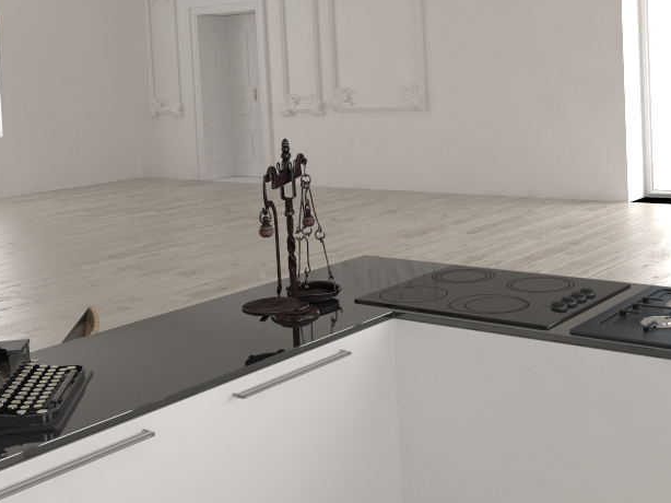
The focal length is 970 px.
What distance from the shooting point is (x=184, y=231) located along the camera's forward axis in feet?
32.4

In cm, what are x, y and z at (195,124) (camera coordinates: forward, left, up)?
(1426, 205, 187)

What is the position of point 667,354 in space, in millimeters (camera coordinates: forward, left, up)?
(2173, -746, -234)

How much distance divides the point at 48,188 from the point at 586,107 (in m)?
7.89

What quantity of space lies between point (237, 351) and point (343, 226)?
719 cm

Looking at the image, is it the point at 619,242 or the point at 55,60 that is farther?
the point at 55,60

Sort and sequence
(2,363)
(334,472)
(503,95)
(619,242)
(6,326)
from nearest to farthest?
(2,363)
(334,472)
(6,326)
(619,242)
(503,95)

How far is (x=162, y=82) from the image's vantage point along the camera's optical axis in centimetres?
1467

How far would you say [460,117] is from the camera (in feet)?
36.9

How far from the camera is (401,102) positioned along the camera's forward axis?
38.6 feet

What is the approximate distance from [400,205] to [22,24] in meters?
6.35

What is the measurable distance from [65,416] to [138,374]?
0.28 meters

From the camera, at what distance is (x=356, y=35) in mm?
12052

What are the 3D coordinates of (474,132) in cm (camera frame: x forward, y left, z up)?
(1116, -162, 137)

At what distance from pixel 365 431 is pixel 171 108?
1247cm

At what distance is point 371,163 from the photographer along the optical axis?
1227 cm

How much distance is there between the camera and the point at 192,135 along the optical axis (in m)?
14.3

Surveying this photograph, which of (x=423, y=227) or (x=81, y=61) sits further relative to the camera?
(x=81, y=61)

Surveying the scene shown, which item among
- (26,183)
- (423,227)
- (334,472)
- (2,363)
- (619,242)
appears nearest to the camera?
(2,363)

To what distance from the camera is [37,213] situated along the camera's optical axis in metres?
11.8

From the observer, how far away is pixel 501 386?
2.49 m

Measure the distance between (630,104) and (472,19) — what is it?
7.01 ft

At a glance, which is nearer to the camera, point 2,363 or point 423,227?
point 2,363
